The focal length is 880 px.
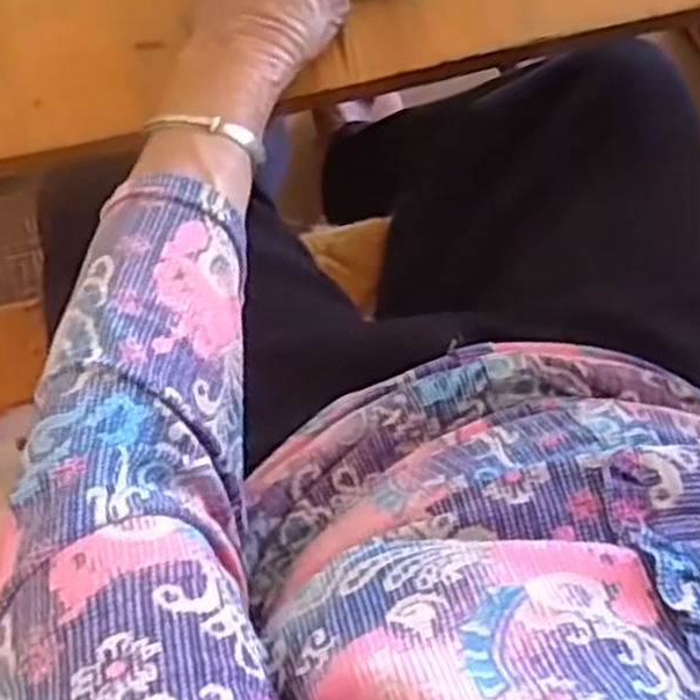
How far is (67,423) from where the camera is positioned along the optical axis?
0.977 feet

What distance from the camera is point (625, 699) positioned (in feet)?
0.71

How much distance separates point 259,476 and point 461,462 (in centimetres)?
10.9

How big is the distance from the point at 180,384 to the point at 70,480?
0.06m

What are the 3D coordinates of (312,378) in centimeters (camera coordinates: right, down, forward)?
(-2.1, 1.4, 47.6)

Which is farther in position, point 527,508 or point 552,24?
point 552,24

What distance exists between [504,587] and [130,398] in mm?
139

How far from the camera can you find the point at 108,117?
430 mm

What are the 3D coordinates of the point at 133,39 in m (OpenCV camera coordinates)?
(-0.112, -0.161, 0.443)

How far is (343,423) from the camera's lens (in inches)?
15.89

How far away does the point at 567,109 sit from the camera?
0.55 m

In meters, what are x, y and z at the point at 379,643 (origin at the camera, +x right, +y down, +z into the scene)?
(0.008, 0.079, 0.246)

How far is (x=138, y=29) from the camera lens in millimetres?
444

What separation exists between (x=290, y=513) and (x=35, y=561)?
140mm

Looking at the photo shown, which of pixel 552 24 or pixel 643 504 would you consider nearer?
pixel 643 504

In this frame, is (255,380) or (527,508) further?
(255,380)

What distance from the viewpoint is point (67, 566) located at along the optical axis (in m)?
0.27

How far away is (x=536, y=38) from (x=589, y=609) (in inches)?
11.98

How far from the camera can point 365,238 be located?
0.60 m

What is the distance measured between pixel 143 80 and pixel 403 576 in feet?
0.94

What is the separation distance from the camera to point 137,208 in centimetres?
34.6
